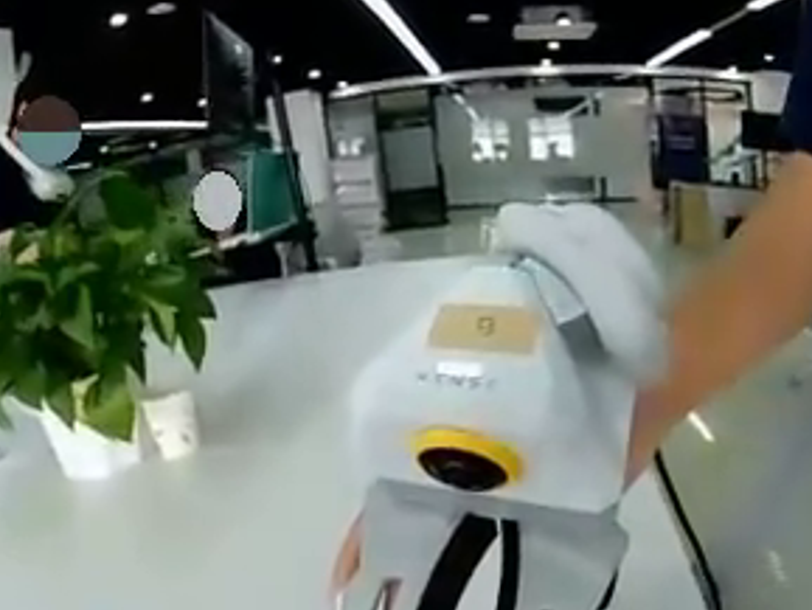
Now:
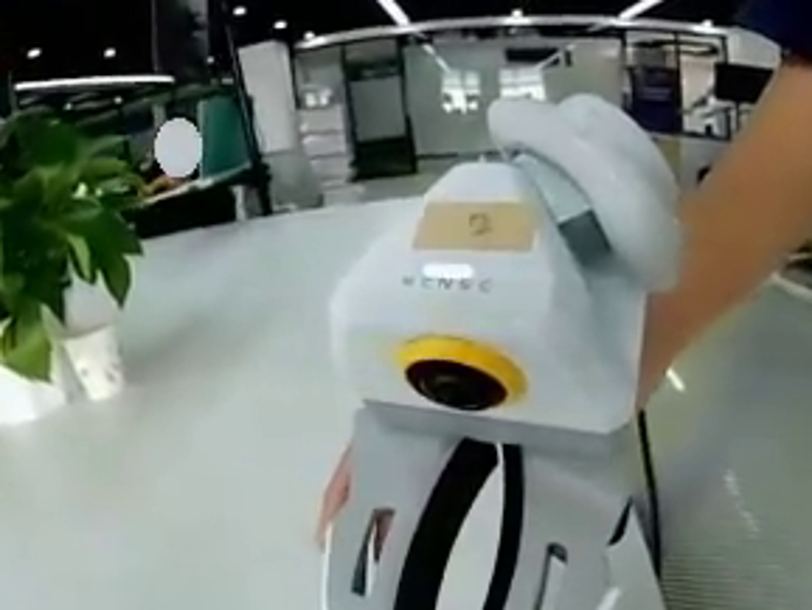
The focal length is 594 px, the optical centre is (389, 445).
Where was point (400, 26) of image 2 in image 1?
[431, 76]
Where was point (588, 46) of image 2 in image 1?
[616, 94]
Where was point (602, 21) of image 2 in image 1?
[629, 69]
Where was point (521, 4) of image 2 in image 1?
[550, 53]
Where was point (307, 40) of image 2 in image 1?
[341, 90]
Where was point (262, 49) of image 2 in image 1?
[296, 98]
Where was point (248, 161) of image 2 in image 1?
[294, 217]
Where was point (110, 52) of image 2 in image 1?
[148, 96]
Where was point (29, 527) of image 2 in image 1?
[121, 584]
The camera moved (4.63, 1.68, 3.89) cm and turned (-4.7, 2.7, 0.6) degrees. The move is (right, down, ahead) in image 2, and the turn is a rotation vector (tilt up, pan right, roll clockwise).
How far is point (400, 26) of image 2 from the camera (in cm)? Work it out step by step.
Match in image 1: (431, 76)
Lens distortion: too large to triangulate
Depth: about 478.7 cm
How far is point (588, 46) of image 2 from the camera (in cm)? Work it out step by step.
Match in image 1: (616, 94)
Lens distortion: too large to triangulate
Depth: about 463.0 cm
